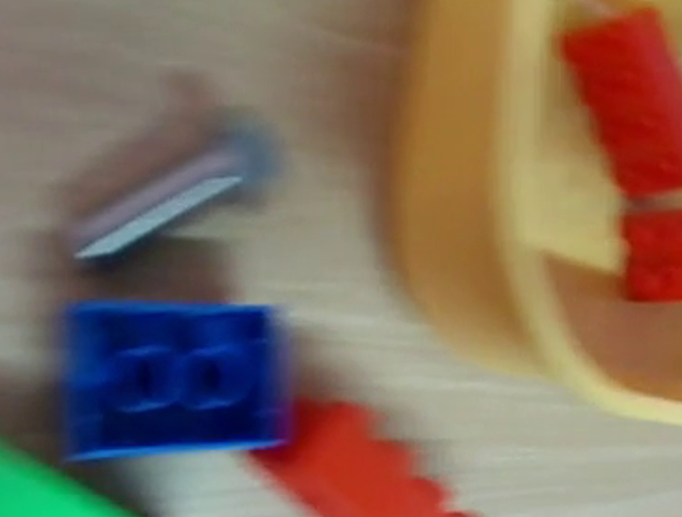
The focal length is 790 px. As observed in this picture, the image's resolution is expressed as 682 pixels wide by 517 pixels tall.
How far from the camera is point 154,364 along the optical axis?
166 mm

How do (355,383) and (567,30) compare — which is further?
(567,30)

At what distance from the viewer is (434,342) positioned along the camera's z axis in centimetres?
22.7

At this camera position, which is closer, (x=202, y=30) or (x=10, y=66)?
(x=10, y=66)

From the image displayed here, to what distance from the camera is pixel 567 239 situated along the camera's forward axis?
25.3 cm

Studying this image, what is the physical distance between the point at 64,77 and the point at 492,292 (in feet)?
0.38

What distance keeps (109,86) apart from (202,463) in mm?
95

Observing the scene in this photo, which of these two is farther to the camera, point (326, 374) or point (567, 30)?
point (567, 30)

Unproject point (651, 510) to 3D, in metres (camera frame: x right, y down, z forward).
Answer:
(0.117, 0.095, 0.272)

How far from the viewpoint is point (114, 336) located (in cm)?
16.1

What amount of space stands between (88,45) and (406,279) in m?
0.11

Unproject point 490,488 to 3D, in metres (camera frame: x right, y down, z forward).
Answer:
(0.045, 0.071, 0.233)

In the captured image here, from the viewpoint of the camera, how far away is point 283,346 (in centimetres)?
20.2

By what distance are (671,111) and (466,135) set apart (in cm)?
10.0

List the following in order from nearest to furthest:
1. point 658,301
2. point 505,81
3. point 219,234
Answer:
point 505,81 → point 219,234 → point 658,301

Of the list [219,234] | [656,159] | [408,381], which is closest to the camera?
[219,234]

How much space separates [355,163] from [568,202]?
8.1 cm

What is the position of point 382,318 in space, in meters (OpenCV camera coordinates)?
(0.011, 0.017, 0.218)

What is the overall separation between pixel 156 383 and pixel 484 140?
8.9 cm

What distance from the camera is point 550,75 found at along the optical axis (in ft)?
0.84

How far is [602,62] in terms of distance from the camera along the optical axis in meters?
0.25

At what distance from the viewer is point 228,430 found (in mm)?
172

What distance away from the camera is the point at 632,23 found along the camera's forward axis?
0.23 meters
